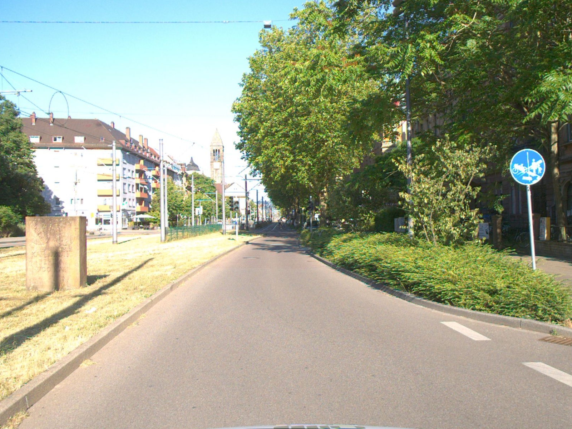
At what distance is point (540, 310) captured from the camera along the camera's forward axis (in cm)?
866

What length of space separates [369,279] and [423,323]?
5904mm

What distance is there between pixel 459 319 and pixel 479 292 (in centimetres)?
58

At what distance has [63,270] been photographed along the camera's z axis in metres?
13.0

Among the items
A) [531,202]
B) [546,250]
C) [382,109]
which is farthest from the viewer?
[531,202]

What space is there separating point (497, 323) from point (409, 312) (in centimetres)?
160

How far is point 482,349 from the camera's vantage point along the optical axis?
717 cm

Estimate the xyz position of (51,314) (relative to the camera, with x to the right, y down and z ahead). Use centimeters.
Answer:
(-389, 159, 962)

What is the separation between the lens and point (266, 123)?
46.8 metres

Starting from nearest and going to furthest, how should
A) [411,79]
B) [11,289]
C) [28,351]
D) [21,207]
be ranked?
1. [28,351]
2. [11,289]
3. [411,79]
4. [21,207]

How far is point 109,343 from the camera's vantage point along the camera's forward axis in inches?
283

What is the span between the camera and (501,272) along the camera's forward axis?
10.1 metres

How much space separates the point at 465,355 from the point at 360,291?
256 inches

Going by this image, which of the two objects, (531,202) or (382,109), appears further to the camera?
(531,202)

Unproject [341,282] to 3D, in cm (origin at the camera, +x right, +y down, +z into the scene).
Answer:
(146, 171, 1510)

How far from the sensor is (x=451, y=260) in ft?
37.4

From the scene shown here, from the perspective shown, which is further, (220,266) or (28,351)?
(220,266)

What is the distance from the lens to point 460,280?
10.1 m

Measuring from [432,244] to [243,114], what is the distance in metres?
36.2

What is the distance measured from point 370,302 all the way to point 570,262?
31.2 ft

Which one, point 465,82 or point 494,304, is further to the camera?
point 465,82

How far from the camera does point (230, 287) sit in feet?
45.4

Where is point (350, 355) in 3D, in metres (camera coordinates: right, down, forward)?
(0.75, 1.57, 6.74)
